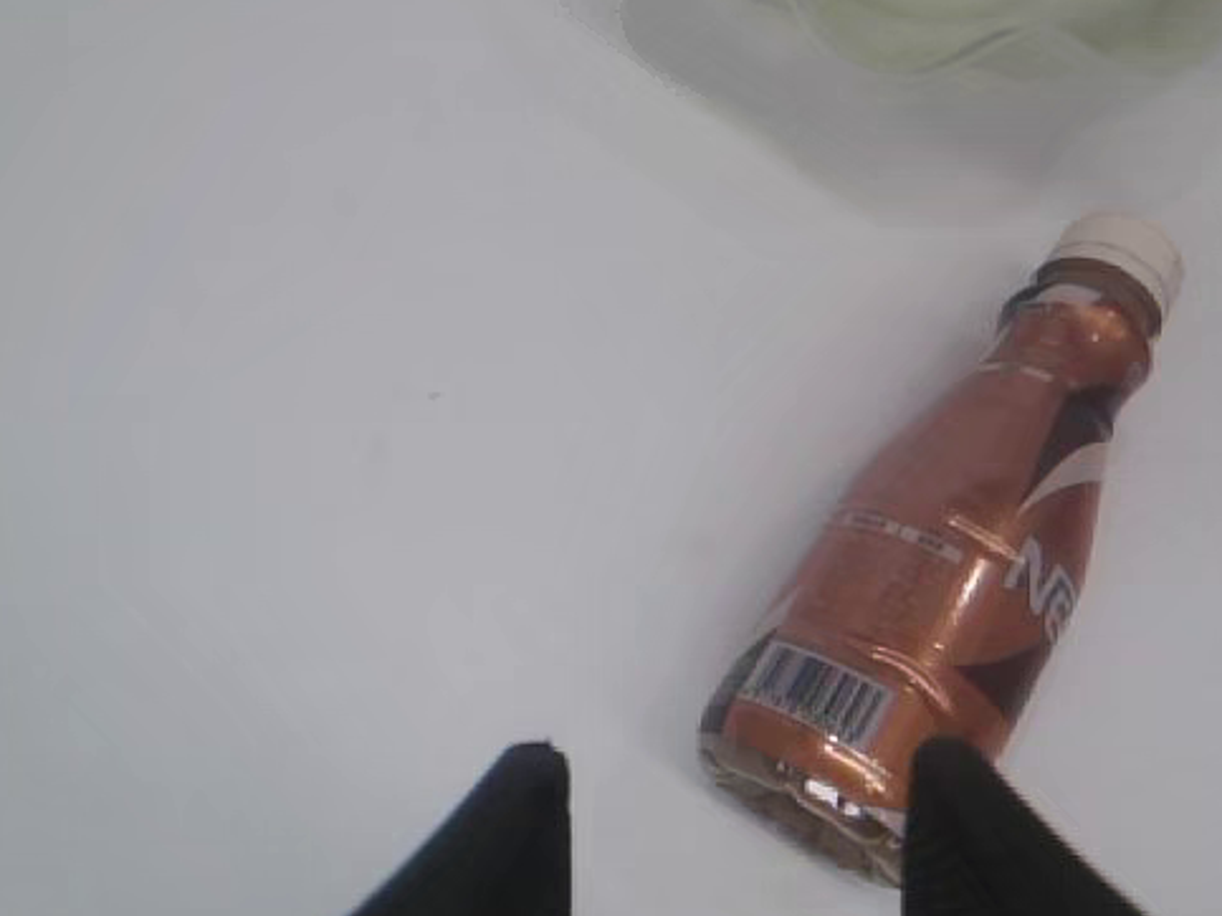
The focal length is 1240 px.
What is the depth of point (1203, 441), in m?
0.326
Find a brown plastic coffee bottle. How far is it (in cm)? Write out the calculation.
Pixel: (914, 626)
Edges: (870, 463), (1076, 597)
Span in the image = √((1076 - 870)² + (597 - 463)²) = 246 px
Real span ≈ 5.1 cm
Distance = focal length · real span / span in the image = 1240 · 5.1 / 246 = 25.7 cm
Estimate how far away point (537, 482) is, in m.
0.304
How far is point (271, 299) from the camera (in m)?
0.314
